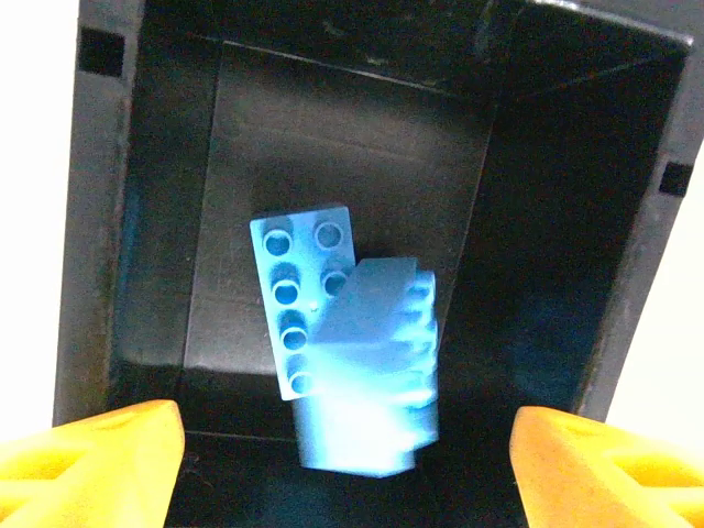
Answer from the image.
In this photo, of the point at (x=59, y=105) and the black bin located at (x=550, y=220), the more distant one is the point at (x=59, y=105).
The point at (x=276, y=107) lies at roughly 15 cm from the camera.
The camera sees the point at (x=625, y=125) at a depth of 10 cm.
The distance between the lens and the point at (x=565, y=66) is 11 cm.
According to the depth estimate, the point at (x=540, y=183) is 13 cm from the camera.
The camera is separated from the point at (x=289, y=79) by 15 cm.
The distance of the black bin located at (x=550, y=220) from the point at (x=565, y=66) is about 4 cm.
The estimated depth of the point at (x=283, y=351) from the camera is 14 cm.
